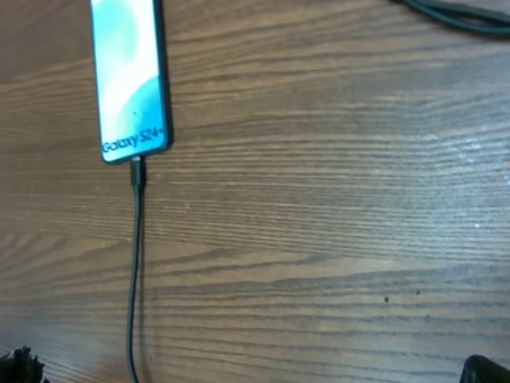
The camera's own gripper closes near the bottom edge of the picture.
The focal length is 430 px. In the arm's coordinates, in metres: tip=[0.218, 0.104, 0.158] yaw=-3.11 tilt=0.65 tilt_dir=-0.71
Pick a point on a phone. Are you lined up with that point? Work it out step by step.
Phone: pixel (129, 26)
Spot straight below the gripper: (402, 279)
Gap right in the image ≈ -0.212 m
Gap up in the image ≈ 0.190 m
Image right, in the arm's axes = (cos(yaw), sin(yaw)) = (cos(-3.11), sin(-3.11)) = (-1.000, -0.032)
Image up, in the arm's axes = (-sin(yaw), cos(yaw)) = (0.032, -1.000)
Move = gap right * image right + gap up * image up = -0.212 * (-1.000, -0.032) + 0.190 * (0.032, -1.000) = (0.218, -0.183) m
New position = tip + move = (0.218, 0.104) + (0.218, -0.183) = (0.436, -0.079) m
Length of the move = sqrt(0.218^2 + (-0.183)^2) = 0.285 m
Lined up (within 0.02 m)? 0.285 >= 0.02, so no
